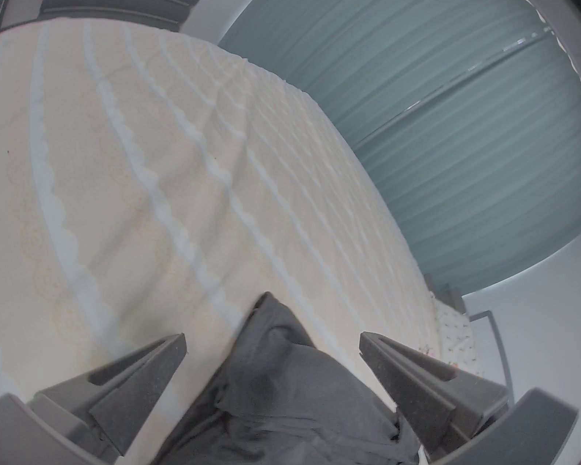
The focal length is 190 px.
What's the distance between the point at 389,383 and the point at 345,269?
1) 160.4 cm 2) 26.2 cm 3) 47.9 cm 4) 87.7 cm
Answer: 2) 26.2 cm
Determine the distance from the point at 264,201 to the point at 419,218.
1) 92.2 cm 2) 162.1 cm
Answer: 2) 162.1 cm
Is the gap between the camera and the point at 181,268 smaller than 5 cm?
1) No 2) Yes
Answer: 1) No
Identify whichever of the point at 417,237 and the point at 213,217 lies farther from the camera.
1) the point at 213,217 2) the point at 417,237
Answer: 2) the point at 417,237
From where this photo was taken, how far away is the point at 264,201?
1) 12.9 cm 2) 23.2 cm 3) 7.2 cm
Answer: 2) 23.2 cm
Tell me the distance from the viewpoint to the point at 389,383.
1) 63.4 cm 2) 13.5 cm 3) 6.2 cm 4) 29.2 cm
Answer: 3) 6.2 cm
From the camera's viewpoint, is the point at 345,269 closer in than the point at 419,218?
1) No 2) Yes
Answer: 2) Yes
